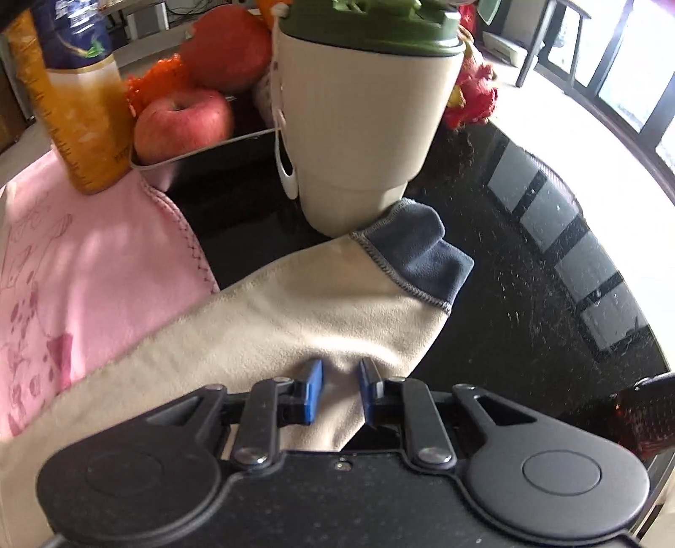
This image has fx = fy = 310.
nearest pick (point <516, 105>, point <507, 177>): Point <507, 177>
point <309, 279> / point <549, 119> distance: 164.2 centimetres
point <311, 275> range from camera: 17.5 centimetres
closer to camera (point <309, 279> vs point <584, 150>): Point <309, 279>
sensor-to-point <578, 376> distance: 16.3 centimetres
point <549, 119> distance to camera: 113.4 centimetres
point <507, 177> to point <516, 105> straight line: 135.1 centimetres
